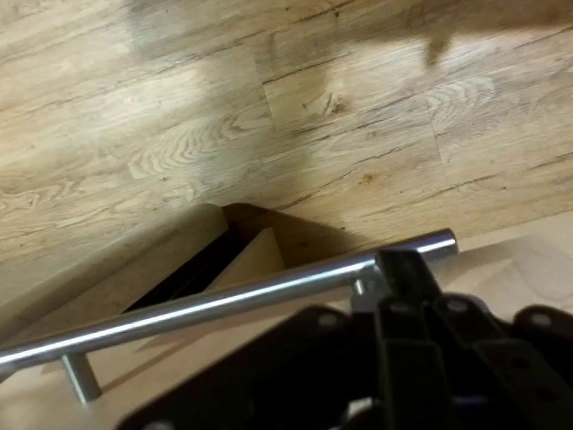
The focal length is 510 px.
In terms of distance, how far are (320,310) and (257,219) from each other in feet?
2.871

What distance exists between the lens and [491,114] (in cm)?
89.6

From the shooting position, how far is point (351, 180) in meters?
0.953

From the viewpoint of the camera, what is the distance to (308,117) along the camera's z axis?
945mm

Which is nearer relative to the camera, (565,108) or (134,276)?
(134,276)

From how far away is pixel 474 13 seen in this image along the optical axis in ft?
2.863

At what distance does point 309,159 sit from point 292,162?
1.26 inches

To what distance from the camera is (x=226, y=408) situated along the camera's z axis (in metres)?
0.092

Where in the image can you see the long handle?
(219,301)

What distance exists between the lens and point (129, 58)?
38.50 inches

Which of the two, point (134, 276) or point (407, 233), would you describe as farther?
point (407, 233)

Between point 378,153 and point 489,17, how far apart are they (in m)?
0.294

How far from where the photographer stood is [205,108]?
0.972m

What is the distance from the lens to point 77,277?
0.494m

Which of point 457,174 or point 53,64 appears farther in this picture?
point 53,64

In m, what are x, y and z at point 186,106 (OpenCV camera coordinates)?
(-0.188, -0.205, 0.977)

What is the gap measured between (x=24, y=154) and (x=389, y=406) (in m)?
1.113

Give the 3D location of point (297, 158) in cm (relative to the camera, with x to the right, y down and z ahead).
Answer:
(2.1, -10.6, 96.1)
